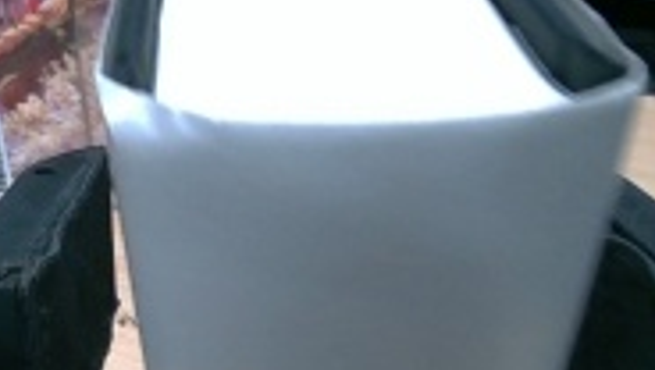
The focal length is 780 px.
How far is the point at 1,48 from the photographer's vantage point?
0.362 metres

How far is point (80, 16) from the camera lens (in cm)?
40.0

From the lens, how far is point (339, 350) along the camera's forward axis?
78 millimetres

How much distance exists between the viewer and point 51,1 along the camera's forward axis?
15.26 inches

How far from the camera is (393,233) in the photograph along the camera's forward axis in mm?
70

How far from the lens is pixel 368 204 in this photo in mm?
68

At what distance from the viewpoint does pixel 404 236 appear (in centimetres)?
7.1

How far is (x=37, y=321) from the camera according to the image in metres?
0.072

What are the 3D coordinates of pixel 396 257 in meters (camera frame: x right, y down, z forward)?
(0.006, 0.007, 0.072)

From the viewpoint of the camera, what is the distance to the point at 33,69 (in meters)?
0.373
